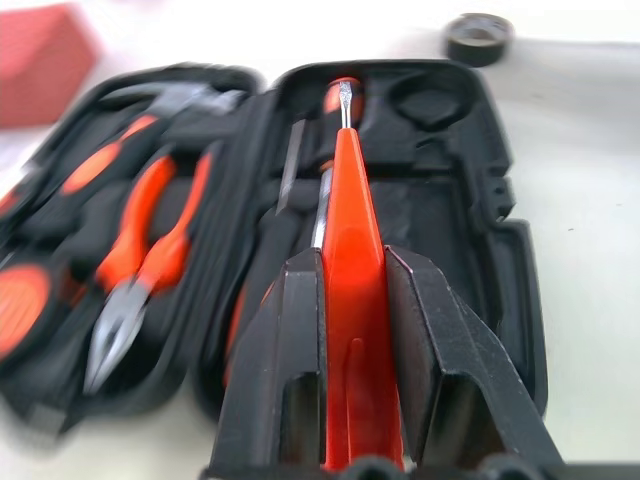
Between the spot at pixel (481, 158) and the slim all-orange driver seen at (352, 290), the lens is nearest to the slim all-orange driver seen at (352, 290).
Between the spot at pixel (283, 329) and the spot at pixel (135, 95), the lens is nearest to the spot at pixel (283, 329).
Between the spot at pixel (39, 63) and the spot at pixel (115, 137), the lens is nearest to the spot at pixel (115, 137).
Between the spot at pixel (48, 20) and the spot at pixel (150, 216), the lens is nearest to the spot at pixel (150, 216).
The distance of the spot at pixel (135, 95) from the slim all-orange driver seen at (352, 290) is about 28 cm.
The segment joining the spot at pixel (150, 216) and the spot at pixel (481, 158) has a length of 19 cm.
